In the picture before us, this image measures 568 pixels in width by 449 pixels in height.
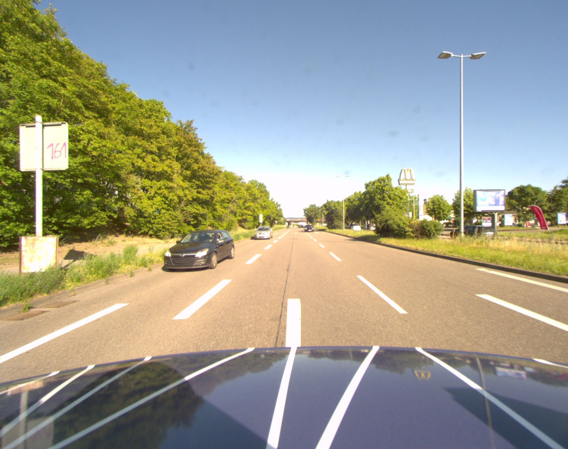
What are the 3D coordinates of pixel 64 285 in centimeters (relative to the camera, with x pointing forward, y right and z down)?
(635, -564, 155)

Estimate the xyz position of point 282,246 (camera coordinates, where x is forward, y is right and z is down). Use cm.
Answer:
(1822, -27, 166)

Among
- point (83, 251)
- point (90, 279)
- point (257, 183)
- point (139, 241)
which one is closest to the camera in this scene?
point (90, 279)

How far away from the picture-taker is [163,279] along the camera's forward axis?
813cm

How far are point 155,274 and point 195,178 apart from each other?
17.2 meters

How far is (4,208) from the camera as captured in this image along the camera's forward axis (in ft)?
28.6

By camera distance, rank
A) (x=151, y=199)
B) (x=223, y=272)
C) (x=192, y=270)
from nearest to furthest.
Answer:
(x=192, y=270) → (x=223, y=272) → (x=151, y=199)

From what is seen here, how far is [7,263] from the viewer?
8.83 m

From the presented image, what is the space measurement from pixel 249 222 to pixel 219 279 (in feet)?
150

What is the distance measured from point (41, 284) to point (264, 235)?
21.1 metres

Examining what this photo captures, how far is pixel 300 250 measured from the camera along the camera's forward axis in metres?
15.6

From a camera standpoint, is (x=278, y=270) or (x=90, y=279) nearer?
(x=90, y=279)

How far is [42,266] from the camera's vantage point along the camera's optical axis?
20.2 ft

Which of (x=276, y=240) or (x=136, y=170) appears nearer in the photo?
(x=136, y=170)

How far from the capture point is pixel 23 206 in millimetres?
9194

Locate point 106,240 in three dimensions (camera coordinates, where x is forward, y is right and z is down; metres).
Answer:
(14.51, -10.49, 0.95)

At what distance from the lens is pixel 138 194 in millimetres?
14511

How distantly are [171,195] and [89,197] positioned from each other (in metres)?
6.61

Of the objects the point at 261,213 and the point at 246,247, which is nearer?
the point at 246,247

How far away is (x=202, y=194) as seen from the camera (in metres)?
24.7

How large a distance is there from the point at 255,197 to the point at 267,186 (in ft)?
52.8

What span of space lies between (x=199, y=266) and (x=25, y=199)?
22.3ft

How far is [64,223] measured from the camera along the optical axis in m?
11.2
